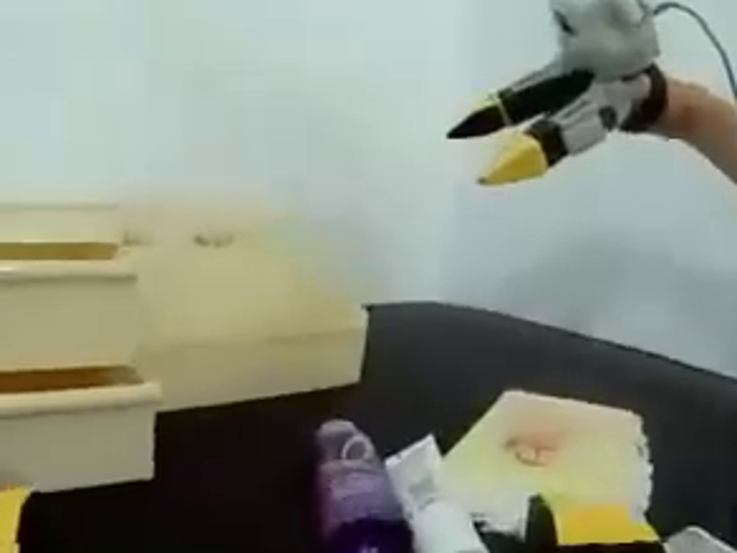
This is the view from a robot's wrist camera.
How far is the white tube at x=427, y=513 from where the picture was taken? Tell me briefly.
Approximately 23.0 cm.
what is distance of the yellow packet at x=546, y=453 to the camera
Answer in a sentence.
The camera is 30.3 cm from the yellow packet at x=546, y=453.
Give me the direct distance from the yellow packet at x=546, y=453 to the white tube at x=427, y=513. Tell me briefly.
approx 10.9 cm
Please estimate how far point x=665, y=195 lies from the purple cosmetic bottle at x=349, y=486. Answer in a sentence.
My estimate is 55.8 cm.
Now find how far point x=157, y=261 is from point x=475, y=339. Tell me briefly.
About 38.6 cm apart.
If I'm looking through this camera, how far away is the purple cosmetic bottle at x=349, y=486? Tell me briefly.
Roughly 23.8 cm from the viewpoint.
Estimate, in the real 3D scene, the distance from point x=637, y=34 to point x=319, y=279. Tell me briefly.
Around 35.7 cm.
